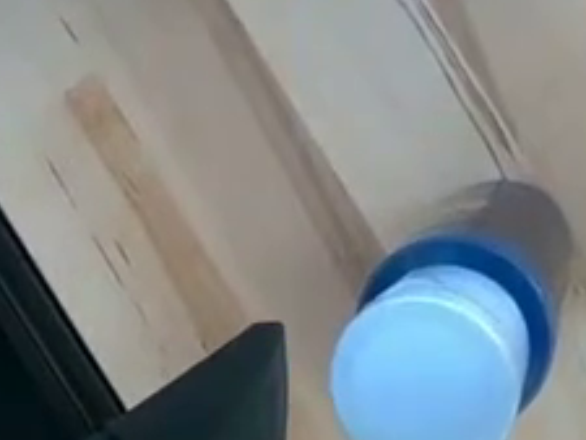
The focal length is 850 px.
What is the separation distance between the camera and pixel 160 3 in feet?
0.755

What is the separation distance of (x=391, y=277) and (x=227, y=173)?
101 millimetres

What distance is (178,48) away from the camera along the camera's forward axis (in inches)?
9.07

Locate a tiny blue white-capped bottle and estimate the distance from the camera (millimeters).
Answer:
[449, 357], 114 millimeters

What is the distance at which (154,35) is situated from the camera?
0.232m

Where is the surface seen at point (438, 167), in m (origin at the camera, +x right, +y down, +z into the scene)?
(0.038, -0.013, 0.210)

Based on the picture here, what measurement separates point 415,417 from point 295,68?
124mm

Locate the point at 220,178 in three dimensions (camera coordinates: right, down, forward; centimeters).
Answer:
(-1.9, -1.1, 23.3)

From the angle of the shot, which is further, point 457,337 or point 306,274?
point 306,274

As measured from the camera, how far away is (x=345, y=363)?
12.0 centimetres

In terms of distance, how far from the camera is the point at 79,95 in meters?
0.244

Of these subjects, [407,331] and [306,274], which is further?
[306,274]

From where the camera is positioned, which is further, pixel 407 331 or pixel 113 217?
pixel 113 217

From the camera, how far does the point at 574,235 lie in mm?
200

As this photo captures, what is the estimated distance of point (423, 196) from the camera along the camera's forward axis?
21.3cm

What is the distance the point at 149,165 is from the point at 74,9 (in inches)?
1.89

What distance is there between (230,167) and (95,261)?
53 millimetres

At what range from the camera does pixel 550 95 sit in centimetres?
19.7
